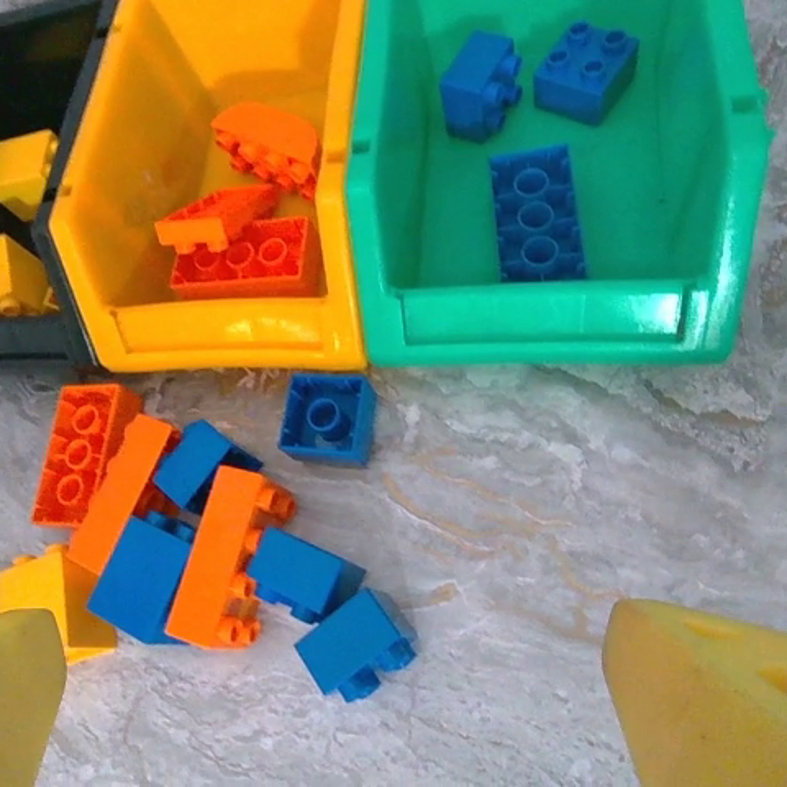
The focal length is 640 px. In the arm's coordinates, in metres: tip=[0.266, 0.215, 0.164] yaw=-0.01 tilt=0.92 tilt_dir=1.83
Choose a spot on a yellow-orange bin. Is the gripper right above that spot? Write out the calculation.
Yellow-orange bin: at (181, 58)
Going straight down, the gripper lands at: (479, 661)
Error right in the picture ≈ -0.106 m
Error up in the picture ≈ 0.279 m
Picture right, in the arm's axes = (cos(yaw), sin(yaw)) = (cos(-0.01), sin(-0.01)) = (1.000, -0.010)
Picture up, in the arm's axes = (-sin(yaw), cos(yaw)) = (0.010, 1.000)
Move = error right × picture right + error up × picture up = -0.106 × (1.000, -0.010) + 0.279 × (0.010, 1.000) = (-0.103, 0.280) m
New position = tip + move = (0.266, 0.215) + (-0.103, 0.280) = (0.163, 0.495) m
Length of the move = √((-0.103)² + 0.280²) = 0.298 m
Lined up (within 0.02 m)? 0.298 ≥ 0.02, so no
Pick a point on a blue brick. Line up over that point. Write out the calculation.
Blue brick: at (584, 74)
Going straight down, the gripper lands at: (479, 661)
Error right in the picture ≈ 0.074 m
Error up in the picture ≈ 0.219 m
Picture right, in the arm's axes = (cos(yaw), sin(yaw)) = (cos(-0.01), sin(-0.01)) = (1.000, -0.010)
Picture up, in the arm's axes = (-sin(yaw), cos(yaw)) = (0.010, 1.000)
Move = error right × picture right + error up × picture up = 0.074 × (1.000, -0.010) + 0.219 × (0.010, 1.000) = (0.076, 0.218) m
New position = tip + move = (0.266, 0.215) + (0.076, 0.218) = (0.342, 0.433) m
Length of the move = √(0.076² + 0.218²) = 0.231 m
Lined up before moving (within 0.02 m)? 0.231 ≥ 0.02, so no
